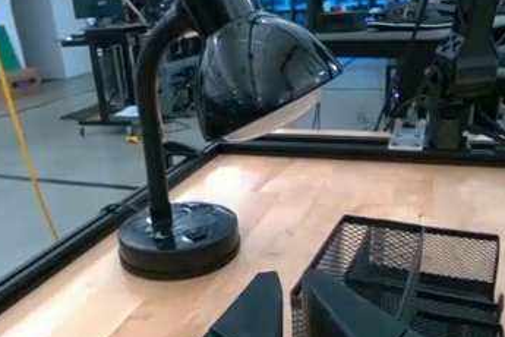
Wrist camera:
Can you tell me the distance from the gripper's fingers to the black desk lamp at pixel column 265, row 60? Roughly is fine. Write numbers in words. Twenty-seven centimetres.
